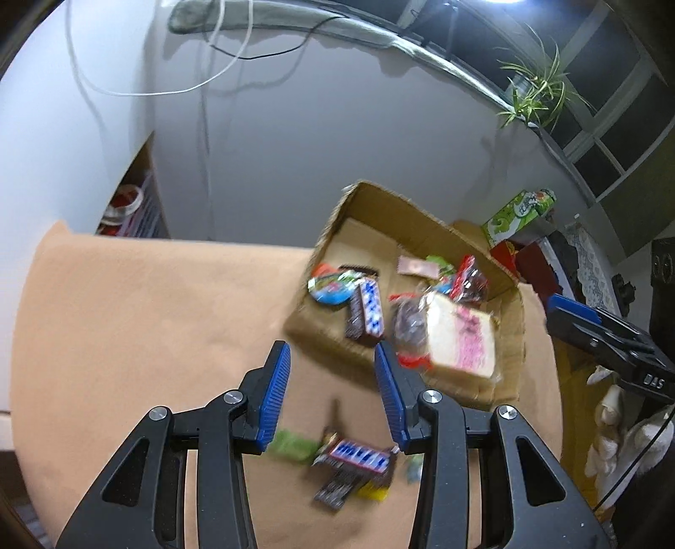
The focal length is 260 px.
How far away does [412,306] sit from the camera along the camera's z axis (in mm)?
230

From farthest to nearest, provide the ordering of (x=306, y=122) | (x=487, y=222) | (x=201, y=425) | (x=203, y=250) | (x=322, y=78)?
(x=487, y=222), (x=306, y=122), (x=322, y=78), (x=203, y=250), (x=201, y=425)

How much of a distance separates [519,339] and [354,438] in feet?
0.732

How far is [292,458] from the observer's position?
6.93 inches

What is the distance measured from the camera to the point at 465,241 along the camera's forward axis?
27.3 cm

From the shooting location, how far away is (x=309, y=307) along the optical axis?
235mm

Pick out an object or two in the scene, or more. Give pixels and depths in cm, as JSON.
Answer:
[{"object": "wrapped bread slice", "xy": [459, 338], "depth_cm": 23.7}, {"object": "round jelly cup", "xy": [331, 289], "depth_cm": 22.7}, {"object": "blue-striped chocolate bar", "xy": [369, 310], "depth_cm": 22.9}, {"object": "green wrapper", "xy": [292, 443], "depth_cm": 18.2}, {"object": "yellow packet", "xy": [373, 492], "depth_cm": 17.4}, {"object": "counter", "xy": [147, 330], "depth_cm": 17.9}]

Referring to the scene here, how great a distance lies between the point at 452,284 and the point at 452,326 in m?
0.062

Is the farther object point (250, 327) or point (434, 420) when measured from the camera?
point (250, 327)

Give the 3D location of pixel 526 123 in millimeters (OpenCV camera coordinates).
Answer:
(417, -337, 361)

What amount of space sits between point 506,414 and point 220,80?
2.019ft

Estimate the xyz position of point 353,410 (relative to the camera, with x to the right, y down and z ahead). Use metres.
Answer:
(0.018, 0.117, 0.213)

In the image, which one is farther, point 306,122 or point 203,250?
point 306,122

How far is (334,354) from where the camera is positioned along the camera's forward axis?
0.222 metres

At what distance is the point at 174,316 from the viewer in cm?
19.4

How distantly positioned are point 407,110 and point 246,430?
2.037ft

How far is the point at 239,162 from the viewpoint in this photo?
0.582m

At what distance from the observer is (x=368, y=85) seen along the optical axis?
0.420 meters
